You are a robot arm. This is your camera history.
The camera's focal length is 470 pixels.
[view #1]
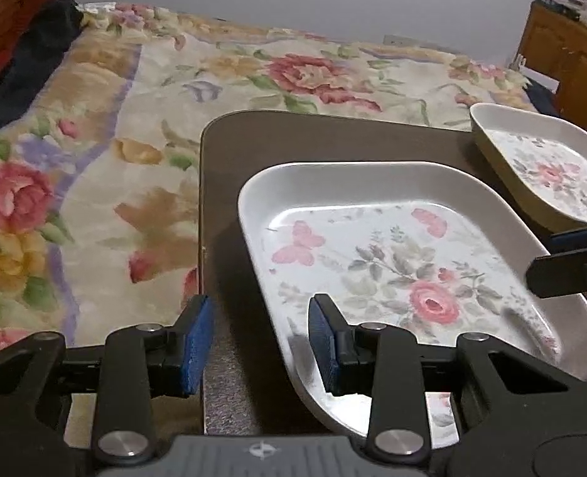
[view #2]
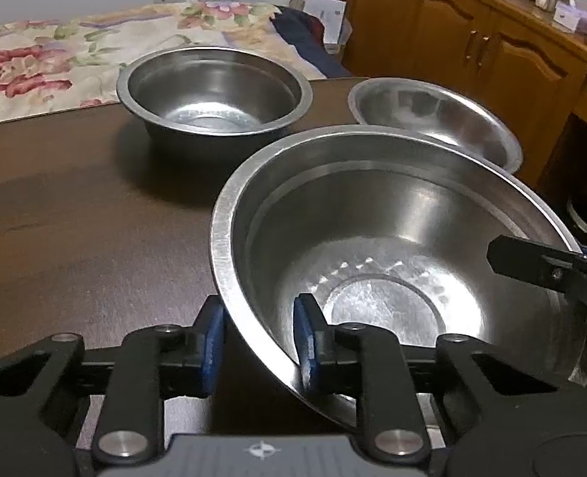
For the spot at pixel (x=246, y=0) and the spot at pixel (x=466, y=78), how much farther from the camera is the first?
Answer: Behind the spot at pixel (x=466, y=78), at a greater camera distance, sits the spot at pixel (x=246, y=0), by 0.632m.
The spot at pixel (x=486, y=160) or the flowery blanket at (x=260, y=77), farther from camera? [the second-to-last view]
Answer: Measured from the camera, the farther of the spot at pixel (x=486, y=160) and the flowery blanket at (x=260, y=77) is the flowery blanket at (x=260, y=77).
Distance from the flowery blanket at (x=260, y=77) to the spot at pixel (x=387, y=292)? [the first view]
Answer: The distance separating the spot at pixel (x=387, y=292) and the flowery blanket at (x=260, y=77) is roughly 0.874m.
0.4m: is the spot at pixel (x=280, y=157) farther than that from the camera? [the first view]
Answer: No.
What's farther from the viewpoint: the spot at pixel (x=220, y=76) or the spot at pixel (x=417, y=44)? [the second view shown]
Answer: Checking the spot at pixel (x=220, y=76) against the spot at pixel (x=417, y=44), the farther from the camera turns out to be the spot at pixel (x=417, y=44).
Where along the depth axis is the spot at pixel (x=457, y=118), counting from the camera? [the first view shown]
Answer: The camera's distance to the spot at pixel (x=457, y=118) comes out to 1.033m.
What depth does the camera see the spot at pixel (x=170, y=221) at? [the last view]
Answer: The spot at pixel (x=170, y=221) sits 0.250m from the camera.
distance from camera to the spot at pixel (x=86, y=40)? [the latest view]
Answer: Looking through the camera, the spot at pixel (x=86, y=40) is about 1.012m away.
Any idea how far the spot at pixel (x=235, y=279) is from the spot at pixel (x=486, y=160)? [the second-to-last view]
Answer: The spot at pixel (x=486, y=160) lies at a distance from the spot at pixel (x=235, y=279) of about 0.214m.
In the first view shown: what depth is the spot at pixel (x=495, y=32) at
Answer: The range from the camera to the spot at pixel (x=495, y=32) is 1.989m.
